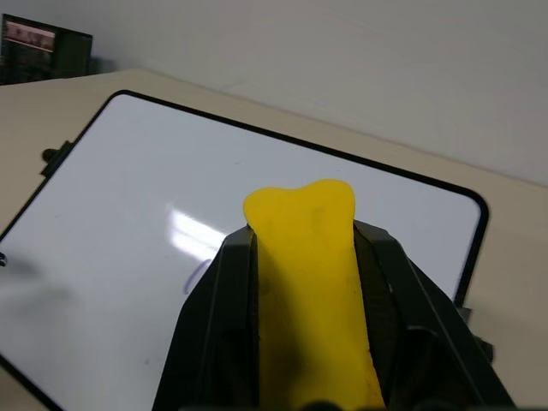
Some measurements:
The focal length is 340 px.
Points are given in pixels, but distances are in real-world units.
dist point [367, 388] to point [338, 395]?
Roughly 0.7 cm.

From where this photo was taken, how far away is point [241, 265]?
Looks like 7.4 cm.

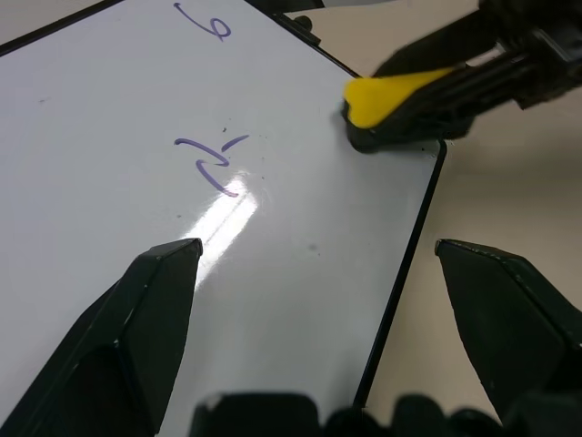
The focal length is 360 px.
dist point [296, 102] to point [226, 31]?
Roughly 6.3 cm.

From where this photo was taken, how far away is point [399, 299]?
Looks like 16.9 cm.

